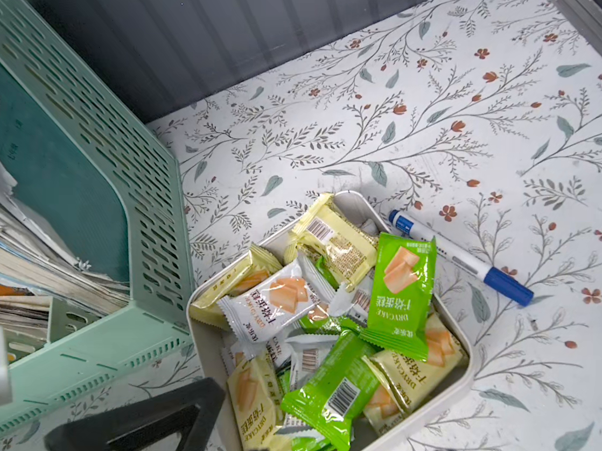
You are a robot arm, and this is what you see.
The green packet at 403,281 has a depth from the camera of 267 millimeters.
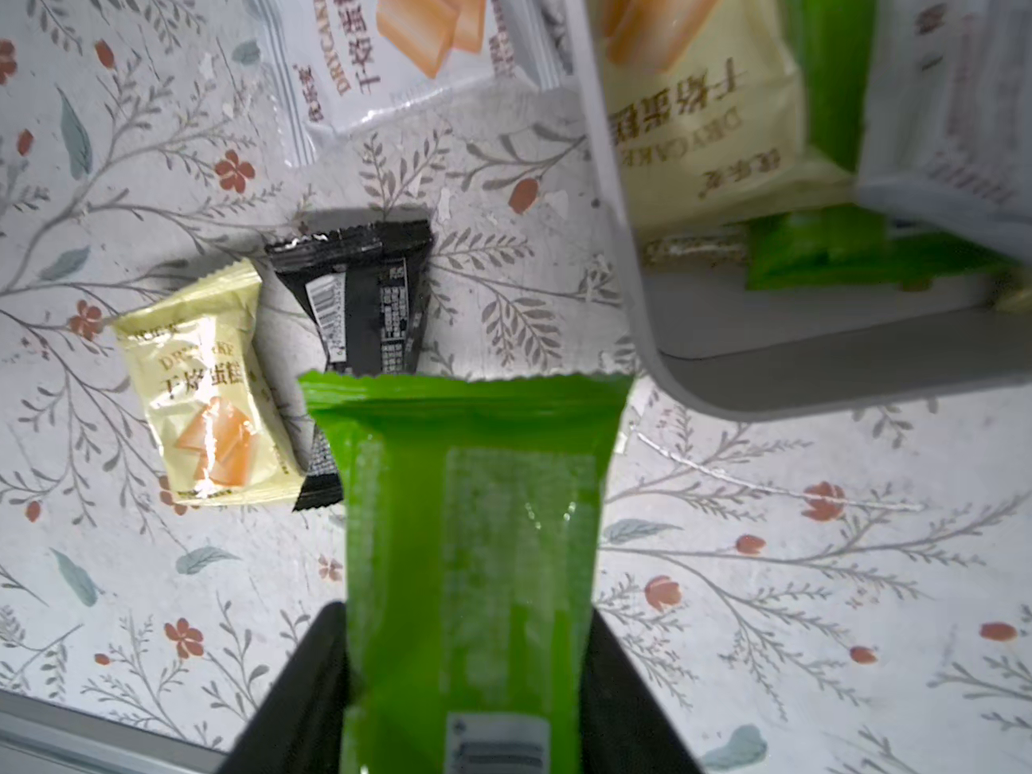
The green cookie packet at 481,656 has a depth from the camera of 67 millimeters.
